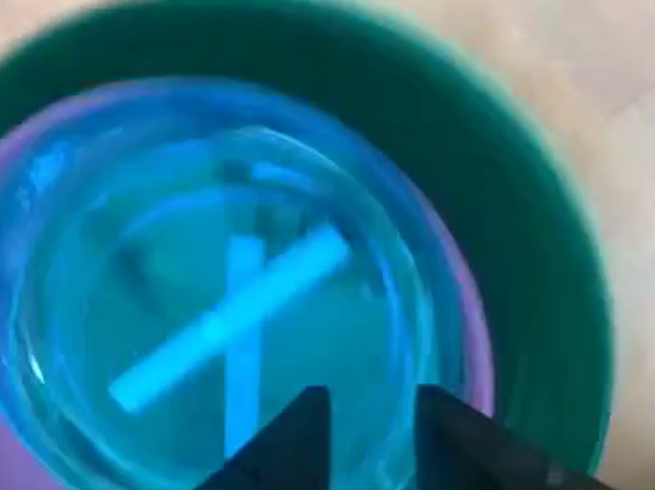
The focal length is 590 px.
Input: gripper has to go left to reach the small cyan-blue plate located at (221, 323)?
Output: Yes
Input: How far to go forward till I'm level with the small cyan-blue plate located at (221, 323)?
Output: Approx. 3.3 inches
